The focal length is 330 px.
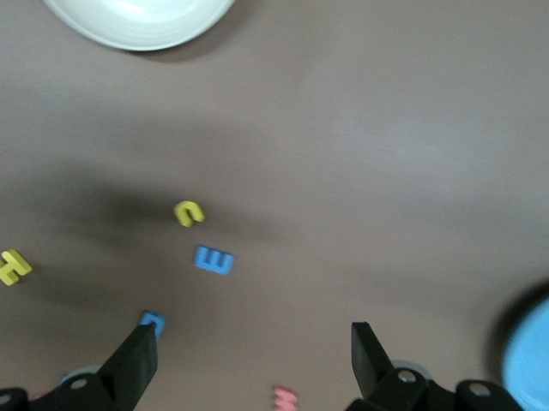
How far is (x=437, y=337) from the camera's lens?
15.01 inches

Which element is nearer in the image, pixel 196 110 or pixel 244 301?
pixel 196 110

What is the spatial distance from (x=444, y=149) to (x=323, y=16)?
0.582 ft

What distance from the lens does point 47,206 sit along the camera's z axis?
351 mm

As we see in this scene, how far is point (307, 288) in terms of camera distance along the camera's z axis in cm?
36.9

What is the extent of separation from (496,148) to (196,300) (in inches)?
14.08

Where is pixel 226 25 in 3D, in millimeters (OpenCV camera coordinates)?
(-47, -173, 313)

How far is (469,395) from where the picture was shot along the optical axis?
0.305ft

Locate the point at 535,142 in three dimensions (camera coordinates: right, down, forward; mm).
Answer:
(265, -66, 335)

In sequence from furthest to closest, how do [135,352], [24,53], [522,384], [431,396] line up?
[522,384], [24,53], [135,352], [431,396]

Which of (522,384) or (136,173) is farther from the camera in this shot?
(522,384)

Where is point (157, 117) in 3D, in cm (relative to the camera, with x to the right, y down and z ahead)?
(-11.9, -8.9, 33.1)

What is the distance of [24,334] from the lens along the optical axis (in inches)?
15.05

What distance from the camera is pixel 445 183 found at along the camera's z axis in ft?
1.13

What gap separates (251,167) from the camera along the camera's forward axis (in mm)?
341

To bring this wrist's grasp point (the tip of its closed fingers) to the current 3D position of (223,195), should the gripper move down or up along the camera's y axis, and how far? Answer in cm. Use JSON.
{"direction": "up", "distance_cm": 7.1}

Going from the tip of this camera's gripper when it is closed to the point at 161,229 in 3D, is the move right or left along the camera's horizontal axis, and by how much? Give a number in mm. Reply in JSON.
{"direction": "left", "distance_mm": 112}

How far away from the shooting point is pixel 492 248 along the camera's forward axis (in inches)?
14.13

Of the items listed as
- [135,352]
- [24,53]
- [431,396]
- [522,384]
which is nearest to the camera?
[431,396]

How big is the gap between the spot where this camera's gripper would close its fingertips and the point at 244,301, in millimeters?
216

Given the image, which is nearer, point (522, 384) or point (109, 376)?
point (109, 376)

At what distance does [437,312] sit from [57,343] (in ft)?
1.45

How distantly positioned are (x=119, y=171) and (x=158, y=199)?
0.157ft

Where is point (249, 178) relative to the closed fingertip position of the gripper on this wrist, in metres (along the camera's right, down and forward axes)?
(-0.017, -0.089, 0.180)

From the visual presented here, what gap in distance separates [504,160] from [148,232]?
38.1 cm

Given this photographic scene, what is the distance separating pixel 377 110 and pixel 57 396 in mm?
323

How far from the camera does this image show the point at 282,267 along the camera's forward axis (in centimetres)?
36.4
